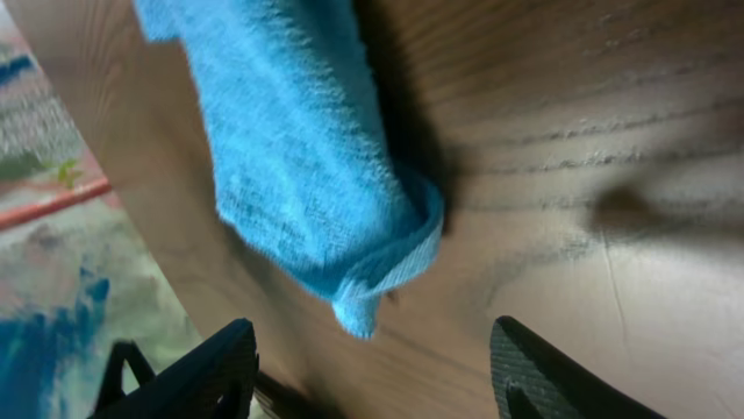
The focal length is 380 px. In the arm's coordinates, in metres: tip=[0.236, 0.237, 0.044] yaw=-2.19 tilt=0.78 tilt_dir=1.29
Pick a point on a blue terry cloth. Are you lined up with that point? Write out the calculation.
Blue terry cloth: pixel (327, 205)
Going straight down, the gripper lands at: (484, 236)
Offset right in the picture ≈ -0.050 m
Offset up in the picture ≈ 0.000 m
Picture right, in the arm's axes = (cos(yaw), sin(yaw)) = (cos(-2.19), sin(-2.19)) = (-0.580, -0.814)
Picture up, in the arm's axes = (-sin(yaw), cos(yaw)) = (0.814, -0.580)
Move = offset right * picture right + offset up * picture up = -0.050 * (-0.580, -0.814) + 0.000 * (0.814, -0.580) = (0.029, 0.041) m
Target = tip + move = (0.236, 0.237) + (0.029, 0.041) = (0.265, 0.278) m
Distance to move = sqrt(0.029^2 + 0.041^2) = 0.050 m
Lined up (within 0.02 m)? 0.050 >= 0.02, so no
